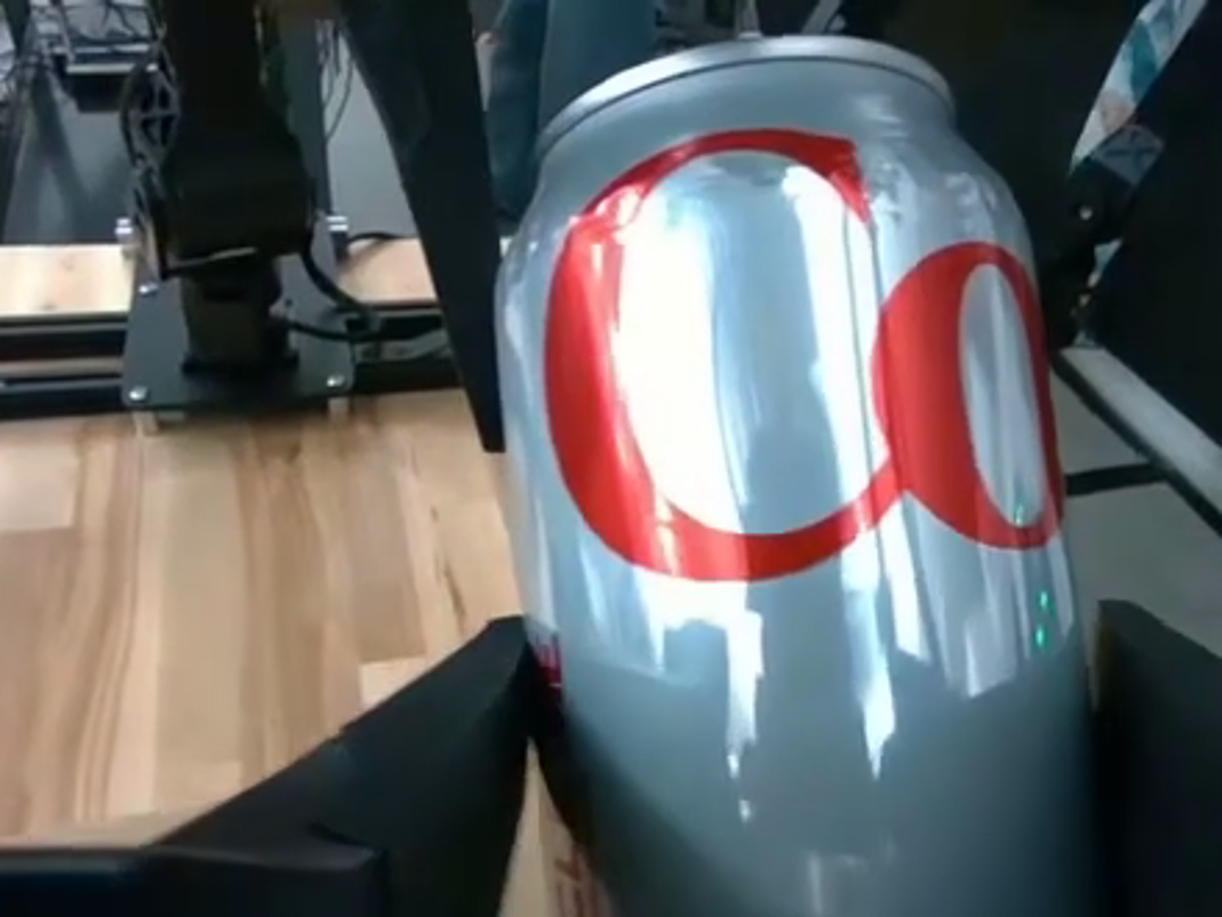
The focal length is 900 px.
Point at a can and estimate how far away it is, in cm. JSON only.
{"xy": [790, 476], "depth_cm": 8.0}
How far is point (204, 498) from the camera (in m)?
0.474
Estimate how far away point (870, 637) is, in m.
0.079
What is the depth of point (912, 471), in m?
0.080
